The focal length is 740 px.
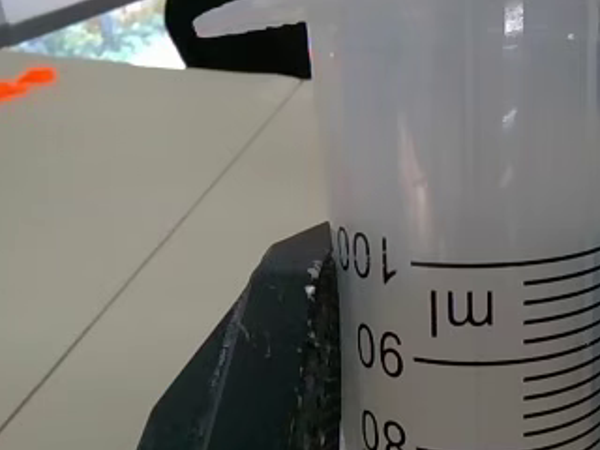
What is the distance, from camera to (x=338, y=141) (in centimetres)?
8.0

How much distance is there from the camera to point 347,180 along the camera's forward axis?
0.263ft

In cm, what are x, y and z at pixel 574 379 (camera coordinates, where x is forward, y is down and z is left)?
(7.7, 1.7, -2.9)

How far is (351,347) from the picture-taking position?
85 mm

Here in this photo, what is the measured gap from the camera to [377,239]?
78mm

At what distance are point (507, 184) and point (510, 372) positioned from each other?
20 millimetres

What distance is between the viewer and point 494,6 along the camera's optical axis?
6.9 centimetres

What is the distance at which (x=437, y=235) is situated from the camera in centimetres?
7.4

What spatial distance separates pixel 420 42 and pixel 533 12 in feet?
0.04

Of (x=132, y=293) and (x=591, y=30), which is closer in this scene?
(x=591, y=30)

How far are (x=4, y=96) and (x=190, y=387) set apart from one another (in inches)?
23.13

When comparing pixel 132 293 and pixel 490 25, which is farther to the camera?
pixel 132 293

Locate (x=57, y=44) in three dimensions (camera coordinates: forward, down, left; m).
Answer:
(0.985, -0.234, 0.309)

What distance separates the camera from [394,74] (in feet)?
0.24

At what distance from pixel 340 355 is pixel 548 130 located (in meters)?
0.04

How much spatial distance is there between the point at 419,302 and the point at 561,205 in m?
0.02

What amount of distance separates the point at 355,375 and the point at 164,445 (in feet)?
0.09

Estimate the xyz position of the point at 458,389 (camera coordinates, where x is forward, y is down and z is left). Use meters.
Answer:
(0.077, 0.017, -0.017)

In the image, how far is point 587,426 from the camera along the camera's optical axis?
79 mm

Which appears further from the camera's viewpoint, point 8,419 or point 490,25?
point 8,419

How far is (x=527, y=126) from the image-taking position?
0.233ft
